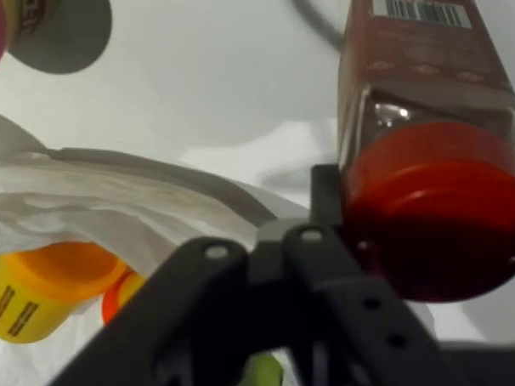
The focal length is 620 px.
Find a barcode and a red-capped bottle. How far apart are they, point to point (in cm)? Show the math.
Barcode: at (414, 10), depth ≈ 17.8 cm
Red-capped bottle: at (440, 207), depth ≈ 13.0 cm
Difference in the image plane ≈ 5.0 cm
Depth difference = 17.8 - 13.0 = 4.8 cm
Straight-line distance = √(difference in the image plane² + depth difference²) = √(5.0² + 4.8²) = 6.9 cm
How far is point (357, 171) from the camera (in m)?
0.139
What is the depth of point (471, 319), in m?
0.280
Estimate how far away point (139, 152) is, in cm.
26.5
